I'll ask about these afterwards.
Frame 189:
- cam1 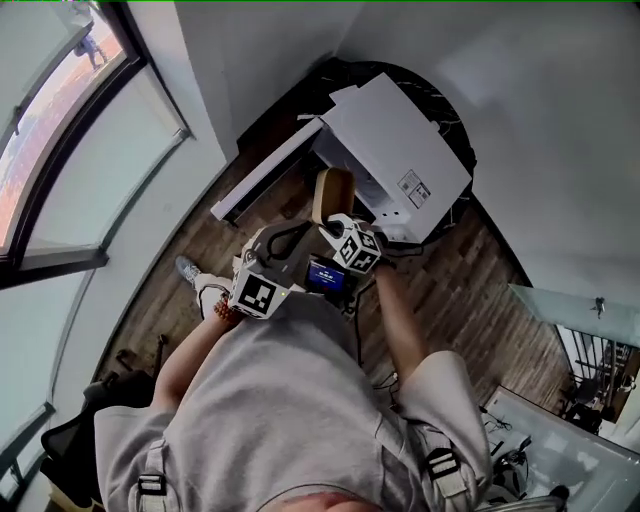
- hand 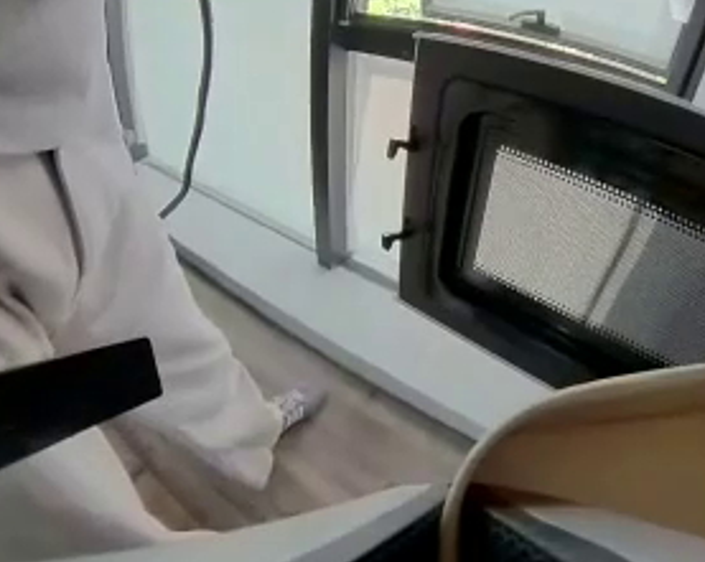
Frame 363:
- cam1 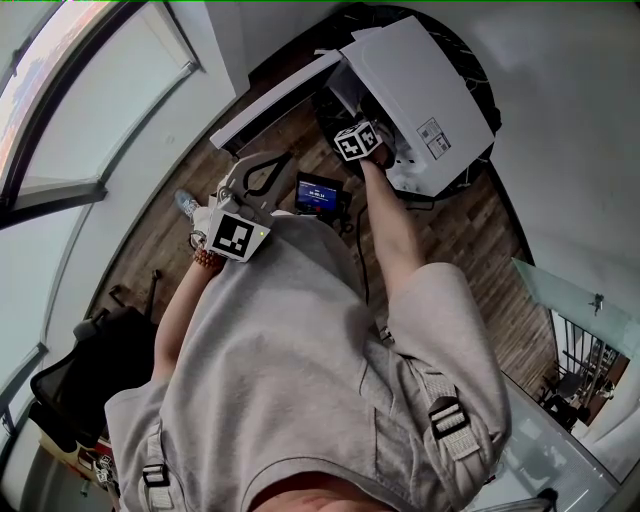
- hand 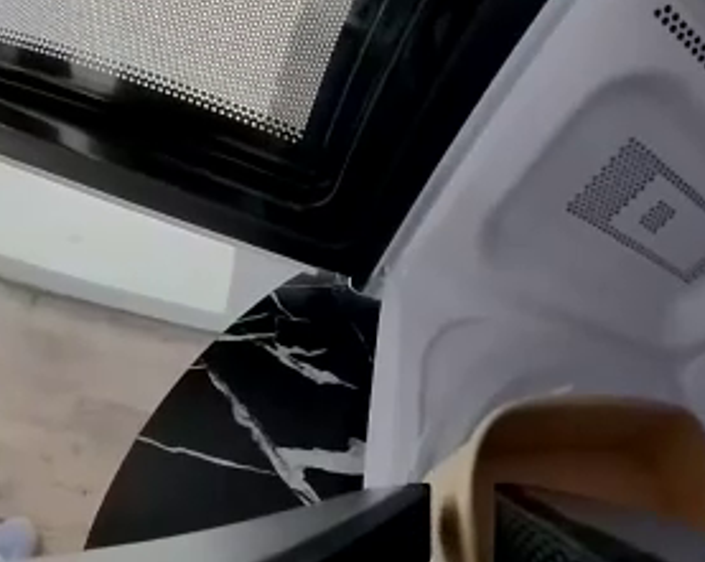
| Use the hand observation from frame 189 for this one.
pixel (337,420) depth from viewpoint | 1.062 m |
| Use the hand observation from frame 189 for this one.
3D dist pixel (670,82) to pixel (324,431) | 1.165 m |
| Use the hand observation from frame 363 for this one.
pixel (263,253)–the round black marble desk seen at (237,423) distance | 0.096 m |
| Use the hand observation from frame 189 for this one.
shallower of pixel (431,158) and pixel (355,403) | pixel (431,158) |
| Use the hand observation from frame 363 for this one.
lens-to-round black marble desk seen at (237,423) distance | 0.178 m |
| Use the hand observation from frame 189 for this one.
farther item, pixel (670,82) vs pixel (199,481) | pixel (199,481) |
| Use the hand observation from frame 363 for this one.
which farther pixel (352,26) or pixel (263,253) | pixel (263,253) |
